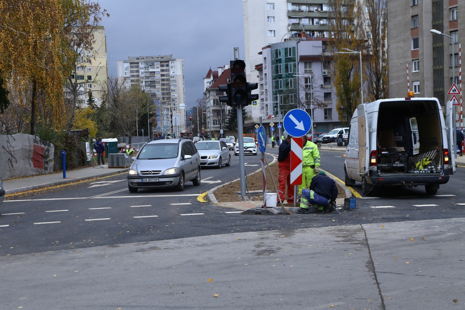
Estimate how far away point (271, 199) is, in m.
12.16
